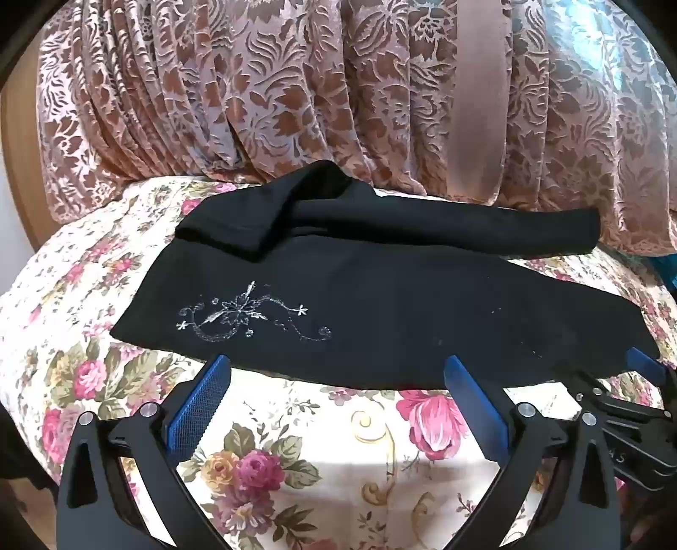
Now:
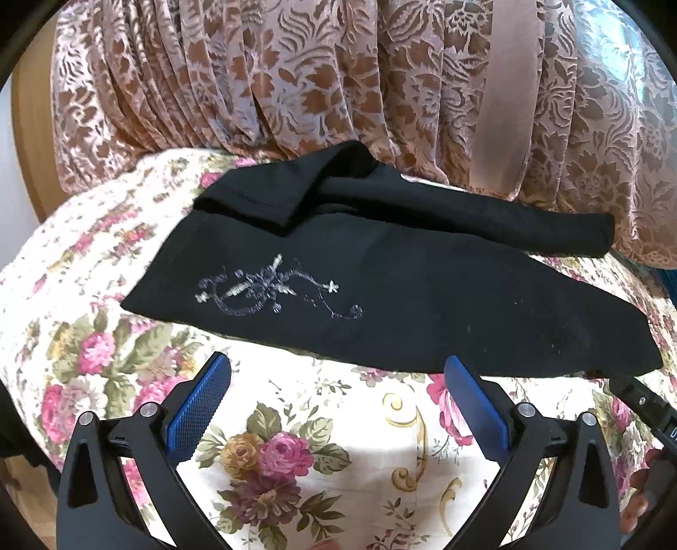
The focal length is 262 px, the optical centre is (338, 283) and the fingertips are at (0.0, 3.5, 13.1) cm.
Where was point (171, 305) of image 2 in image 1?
[155, 333]
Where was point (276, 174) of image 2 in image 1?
[249, 200]
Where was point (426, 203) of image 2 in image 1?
[399, 217]
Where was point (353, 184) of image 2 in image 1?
[324, 205]
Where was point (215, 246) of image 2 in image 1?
[194, 275]
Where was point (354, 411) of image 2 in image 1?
[324, 429]
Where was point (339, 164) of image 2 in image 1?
[308, 187]
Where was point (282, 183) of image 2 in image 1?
[254, 209]
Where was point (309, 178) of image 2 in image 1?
[279, 203]
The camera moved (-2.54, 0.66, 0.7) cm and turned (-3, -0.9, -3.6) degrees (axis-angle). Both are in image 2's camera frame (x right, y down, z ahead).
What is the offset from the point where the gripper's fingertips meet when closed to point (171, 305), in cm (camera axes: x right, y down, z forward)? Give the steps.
In image 1: (155, 333)
Lens distortion: too large to triangulate
Depth by eye ≈ 21.3 cm
Right of the camera ≈ -16.0 cm
Down from the camera ≈ 2.2 cm
Offset = (right, down, depth) - fingertips = (-16.0, 2.2, 21.3) - (0.0, 3.5, 13.1) = (-16.0, -1.3, 8.2) cm
If I closed now, would that point be between the fingertips? no
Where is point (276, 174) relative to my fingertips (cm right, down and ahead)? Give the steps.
In image 1: (249, 200)
Lens distortion: too large to triangulate
Depth by eye ≈ 30.1 cm
Right of the camera ≈ -7.8 cm
Down from the camera ≈ -13.7 cm
Offset = (right, down, depth) - fingertips = (-7.8, -13.7, 30.1) - (0.0, 3.5, 13.1) = (-7.8, -17.2, 17.0) cm
If I closed now, would that point be between the fingertips? no
